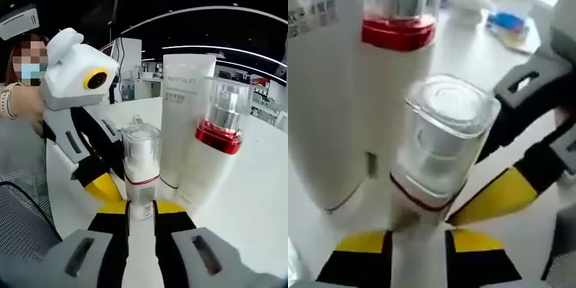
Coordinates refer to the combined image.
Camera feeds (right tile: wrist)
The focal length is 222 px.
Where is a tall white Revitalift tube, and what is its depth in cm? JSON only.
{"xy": [306, 56], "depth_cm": 6.3}
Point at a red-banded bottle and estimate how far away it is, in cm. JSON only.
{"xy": [394, 46], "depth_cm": 9.4}
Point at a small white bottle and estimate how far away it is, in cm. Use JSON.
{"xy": [439, 142], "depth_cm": 7.8}
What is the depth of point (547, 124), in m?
0.28
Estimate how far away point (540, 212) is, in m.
0.18
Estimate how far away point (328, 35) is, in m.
0.07
